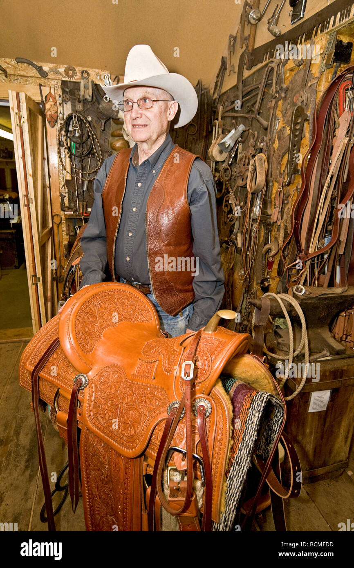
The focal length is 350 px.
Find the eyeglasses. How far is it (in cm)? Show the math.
Pixel: (140, 103)
Opposite edges: (118, 106), (172, 101)
Apparent size = sqrt((172 - 118)^2 + (106 - 101)^2) = 54 px
Real size: about 19.4 cm
Depth = focal length * real size / apparent size = 350 * 19.4 / 54 = 125.7 cm
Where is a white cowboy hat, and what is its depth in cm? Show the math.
Pixel: (158, 79)
Opposite edges: (126, 64), (196, 106)
Apparent size = sqrt((196 - 126)^2 + (106 - 64)^2) = 82 px
Real size: about 29.5 cm
Depth = focal length * real size / apparent size = 350 * 29.5 / 82 = 125.9 cm
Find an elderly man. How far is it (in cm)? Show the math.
Pixel: (155, 204)
Opposite edges: (142, 45), (169, 333)
Apparent size = sqrt((169 - 142)^2 + (333 - 45)^2) = 289 px
Real size: about 109.4 cm
Depth = focal length * real size / apparent size = 350 * 109.4 / 289 = 132.5 cm
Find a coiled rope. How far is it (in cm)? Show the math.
Pixel: (291, 339)
Opposite edges: (281, 294), (297, 394)
Apparent size = sqrt((297 - 281)^2 + (394 - 294)^2) = 101 px
Real size: about 38.5 cm
Depth = focal length * real size / apparent size = 350 * 38.5 / 101 = 133.4 cm
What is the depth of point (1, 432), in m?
1.72
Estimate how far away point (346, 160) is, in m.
1.62
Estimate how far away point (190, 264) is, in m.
1.38
